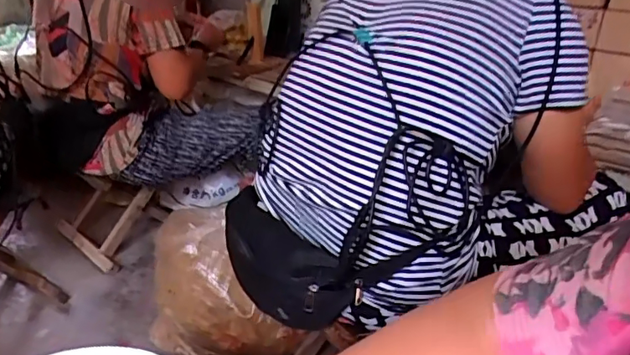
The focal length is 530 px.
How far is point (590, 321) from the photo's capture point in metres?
0.26

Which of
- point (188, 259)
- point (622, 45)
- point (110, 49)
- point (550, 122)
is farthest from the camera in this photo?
point (622, 45)

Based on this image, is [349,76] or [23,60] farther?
[23,60]

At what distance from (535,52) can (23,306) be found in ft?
3.58

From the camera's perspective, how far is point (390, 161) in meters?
0.63

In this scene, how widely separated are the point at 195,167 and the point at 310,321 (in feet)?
2.01

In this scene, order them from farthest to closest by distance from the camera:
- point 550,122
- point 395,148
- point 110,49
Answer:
1. point 110,49
2. point 550,122
3. point 395,148

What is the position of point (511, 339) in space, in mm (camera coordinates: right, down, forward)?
(110, 90, 298)

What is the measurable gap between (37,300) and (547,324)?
114.1 cm

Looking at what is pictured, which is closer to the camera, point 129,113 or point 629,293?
point 629,293

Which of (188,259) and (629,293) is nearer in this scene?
(629,293)

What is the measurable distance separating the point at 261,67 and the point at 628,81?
1.02 metres

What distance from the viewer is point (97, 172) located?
1155 mm

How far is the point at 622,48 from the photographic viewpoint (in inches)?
58.60

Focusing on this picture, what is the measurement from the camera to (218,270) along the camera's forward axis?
35.84 inches

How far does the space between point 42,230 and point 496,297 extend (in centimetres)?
132.9

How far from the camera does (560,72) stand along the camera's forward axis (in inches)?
26.73

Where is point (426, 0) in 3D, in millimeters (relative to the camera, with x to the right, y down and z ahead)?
(136, -216, 650)

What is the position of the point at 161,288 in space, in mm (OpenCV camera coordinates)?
(-307, 222, 1066)

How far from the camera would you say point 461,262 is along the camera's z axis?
2.313ft

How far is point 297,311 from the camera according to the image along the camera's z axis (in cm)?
70.7

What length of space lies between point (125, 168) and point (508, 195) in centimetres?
78.2

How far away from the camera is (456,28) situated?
0.63m
